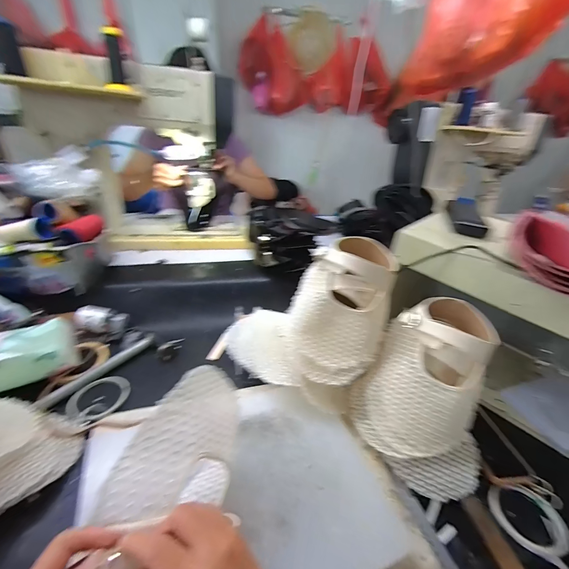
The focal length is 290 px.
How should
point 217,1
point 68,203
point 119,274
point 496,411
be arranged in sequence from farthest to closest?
point 217,1
point 119,274
point 68,203
point 496,411

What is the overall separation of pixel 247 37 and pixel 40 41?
42.35 inches

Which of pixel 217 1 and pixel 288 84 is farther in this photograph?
pixel 288 84

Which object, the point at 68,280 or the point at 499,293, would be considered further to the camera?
the point at 68,280

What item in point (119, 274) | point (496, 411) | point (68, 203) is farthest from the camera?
point (119, 274)

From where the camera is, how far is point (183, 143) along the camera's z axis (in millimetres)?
827

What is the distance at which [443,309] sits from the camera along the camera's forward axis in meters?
0.467

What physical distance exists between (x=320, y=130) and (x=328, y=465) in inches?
96.60

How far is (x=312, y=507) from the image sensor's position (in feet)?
1.188

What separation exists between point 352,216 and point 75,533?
103.5cm

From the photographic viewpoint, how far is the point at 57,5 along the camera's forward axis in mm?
1529

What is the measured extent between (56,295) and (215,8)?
1745mm

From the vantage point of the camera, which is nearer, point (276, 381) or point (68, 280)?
point (276, 381)

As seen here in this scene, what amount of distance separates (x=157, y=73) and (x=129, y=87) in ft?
0.320

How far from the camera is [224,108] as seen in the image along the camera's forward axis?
0.805 metres

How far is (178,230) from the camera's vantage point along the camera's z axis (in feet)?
3.075

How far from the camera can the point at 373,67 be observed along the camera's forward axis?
6.730ft

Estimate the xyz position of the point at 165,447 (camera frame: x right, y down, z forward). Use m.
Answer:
(-0.113, 0.154, 0.280)

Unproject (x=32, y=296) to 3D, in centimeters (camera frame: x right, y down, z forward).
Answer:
(-50.3, 2.4, 59.0)

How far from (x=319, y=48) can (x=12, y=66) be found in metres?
1.983

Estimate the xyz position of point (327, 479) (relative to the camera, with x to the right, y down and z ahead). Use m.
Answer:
(0.056, 0.256, 0.388)

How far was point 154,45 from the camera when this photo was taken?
1453 millimetres

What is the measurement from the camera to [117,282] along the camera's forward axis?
0.769 m
